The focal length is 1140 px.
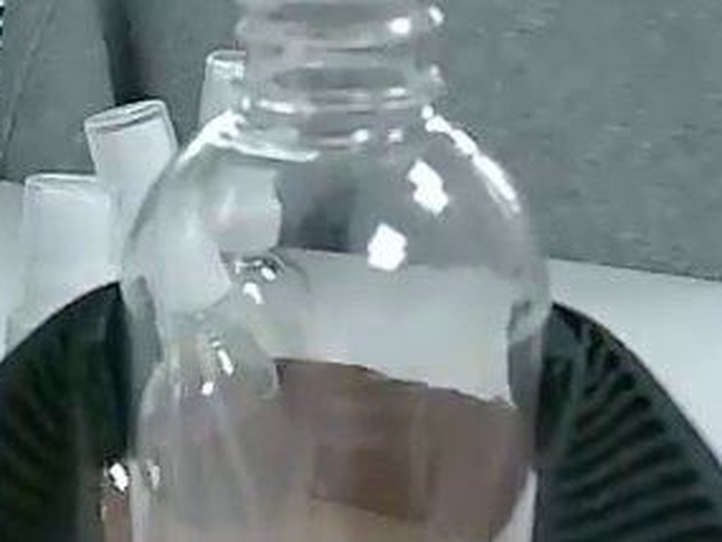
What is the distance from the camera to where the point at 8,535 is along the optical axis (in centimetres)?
9.4

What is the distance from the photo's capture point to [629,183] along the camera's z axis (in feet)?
1.49

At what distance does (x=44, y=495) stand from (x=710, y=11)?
369 mm

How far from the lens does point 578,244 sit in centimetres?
47.5

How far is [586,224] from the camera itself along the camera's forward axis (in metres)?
0.47

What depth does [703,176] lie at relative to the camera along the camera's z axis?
0.44 metres

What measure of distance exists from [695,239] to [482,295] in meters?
0.36

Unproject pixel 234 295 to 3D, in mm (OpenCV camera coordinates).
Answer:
(-13, 2, 114)

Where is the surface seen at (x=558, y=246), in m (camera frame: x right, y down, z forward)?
(0.083, -0.010, 0.479)

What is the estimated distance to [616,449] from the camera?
10.6 centimetres

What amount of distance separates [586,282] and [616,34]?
0.330ft

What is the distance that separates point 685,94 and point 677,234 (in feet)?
0.19

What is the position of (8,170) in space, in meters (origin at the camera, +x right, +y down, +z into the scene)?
(-0.172, -0.049, 0.554)

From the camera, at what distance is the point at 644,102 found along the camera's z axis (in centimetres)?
43.6

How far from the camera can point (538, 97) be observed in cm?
45.0

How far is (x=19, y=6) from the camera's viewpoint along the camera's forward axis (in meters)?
0.52
